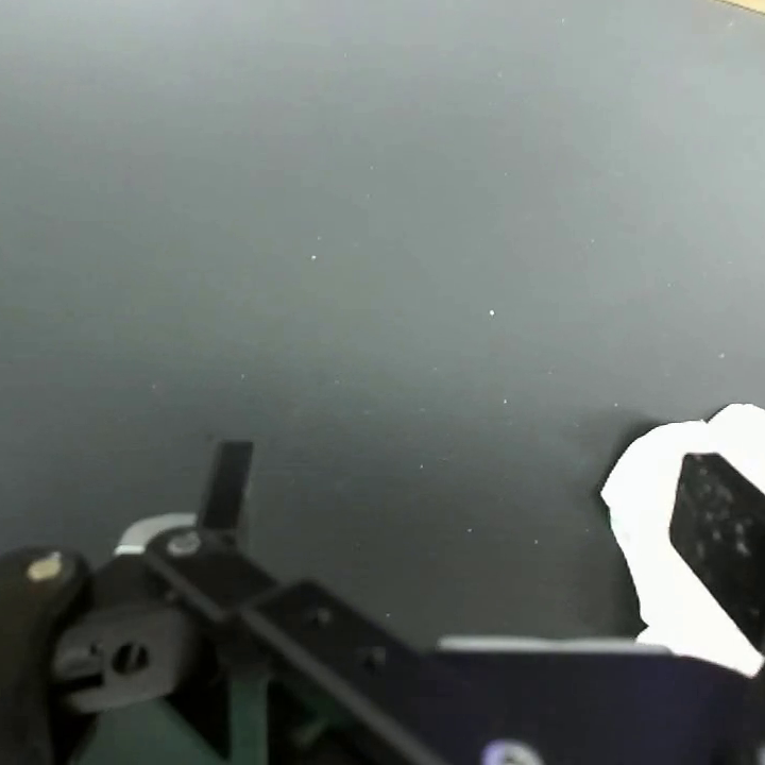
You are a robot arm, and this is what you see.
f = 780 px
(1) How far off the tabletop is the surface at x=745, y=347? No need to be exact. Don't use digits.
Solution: zero centimetres
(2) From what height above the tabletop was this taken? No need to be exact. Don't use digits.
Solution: fifty-one centimetres
